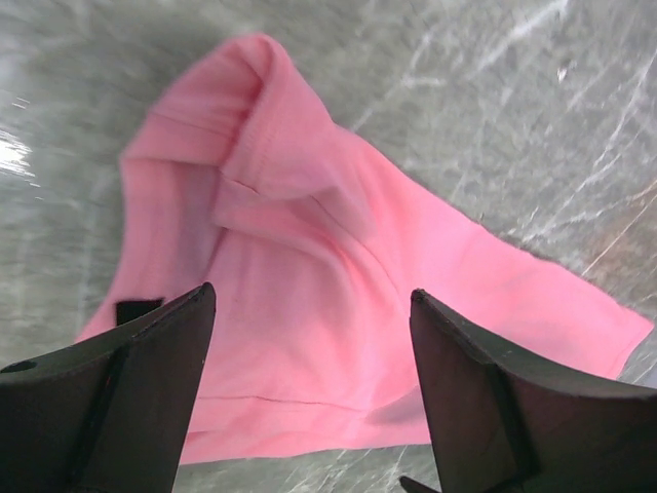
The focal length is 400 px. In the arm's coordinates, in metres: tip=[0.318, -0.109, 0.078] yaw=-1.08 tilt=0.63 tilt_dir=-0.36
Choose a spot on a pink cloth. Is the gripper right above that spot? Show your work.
Pink cloth: pixel (257, 199)
Spot straight below the gripper: (260, 237)
Offset right in the image ≈ -0.003 m
Offset up in the image ≈ 0.023 m
Image right, in the arm's axes = (cos(yaw), sin(yaw)) = (cos(-1.08), sin(-1.08)) = (0.471, -0.882)
Image up, in the arm's axes = (-sin(yaw), cos(yaw)) = (0.882, 0.471)
Move = offset right × image right + offset up × image up = -0.003 × (0.471, -0.882) + 0.023 × (0.882, 0.471) = (0.019, 0.013) m
New position = tip + move = (0.318, -0.109) + (0.019, 0.013) = (0.337, -0.096) m
Length of the move = √(0.019² + 0.013²) = 0.023 m
Lined up (within 0.02 m)? 0.023 ≥ 0.02, so no
